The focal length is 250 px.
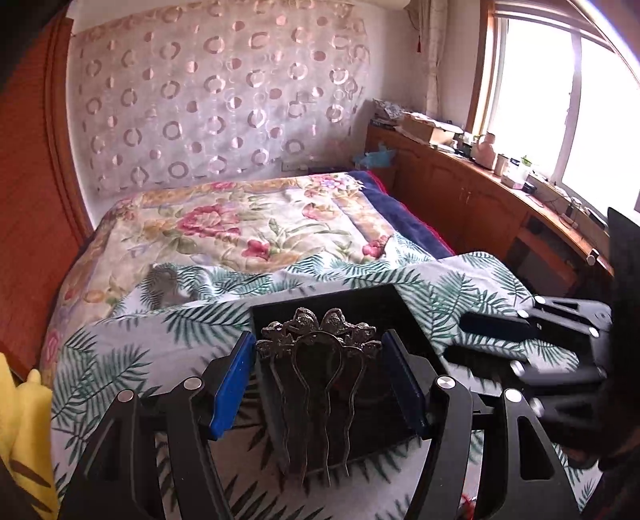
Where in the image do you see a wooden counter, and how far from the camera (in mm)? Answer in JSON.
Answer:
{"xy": [500, 192], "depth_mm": 983}

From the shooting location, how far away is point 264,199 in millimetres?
1059

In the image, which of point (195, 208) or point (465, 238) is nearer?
point (195, 208)

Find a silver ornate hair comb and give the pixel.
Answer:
(318,380)

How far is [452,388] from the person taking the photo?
69 mm

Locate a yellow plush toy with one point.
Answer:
(20, 420)

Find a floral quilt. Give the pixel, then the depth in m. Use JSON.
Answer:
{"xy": [248, 224], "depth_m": 0.891}

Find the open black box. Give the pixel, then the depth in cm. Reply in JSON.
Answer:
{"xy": [356, 308], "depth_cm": 20.8}

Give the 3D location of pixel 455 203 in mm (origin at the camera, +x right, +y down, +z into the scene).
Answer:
(825, -421, 1298)

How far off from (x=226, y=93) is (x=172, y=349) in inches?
71.24

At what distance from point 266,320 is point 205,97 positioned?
1.829 metres

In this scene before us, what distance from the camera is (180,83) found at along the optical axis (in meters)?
1.103

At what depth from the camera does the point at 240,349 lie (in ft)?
0.330

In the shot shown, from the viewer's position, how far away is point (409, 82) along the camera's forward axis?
157.3cm

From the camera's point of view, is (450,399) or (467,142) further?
(467,142)

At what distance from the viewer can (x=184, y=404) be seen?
62mm

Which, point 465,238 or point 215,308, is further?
point 465,238

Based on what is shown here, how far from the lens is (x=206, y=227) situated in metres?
0.855

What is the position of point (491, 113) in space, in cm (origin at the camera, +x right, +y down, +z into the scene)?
(130.9, -121.5, 123.5)

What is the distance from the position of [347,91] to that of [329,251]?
62.80 inches

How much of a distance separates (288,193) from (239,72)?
111.3 centimetres

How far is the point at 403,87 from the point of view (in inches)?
65.09
